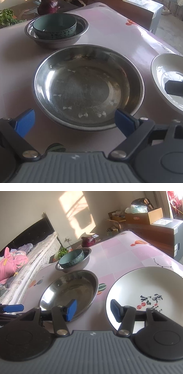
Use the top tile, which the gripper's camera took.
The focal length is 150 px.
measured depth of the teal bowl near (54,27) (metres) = 0.411
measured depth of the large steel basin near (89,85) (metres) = 0.295
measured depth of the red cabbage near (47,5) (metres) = 0.605
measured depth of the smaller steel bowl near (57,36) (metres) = 0.345
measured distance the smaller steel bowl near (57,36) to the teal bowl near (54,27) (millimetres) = 83
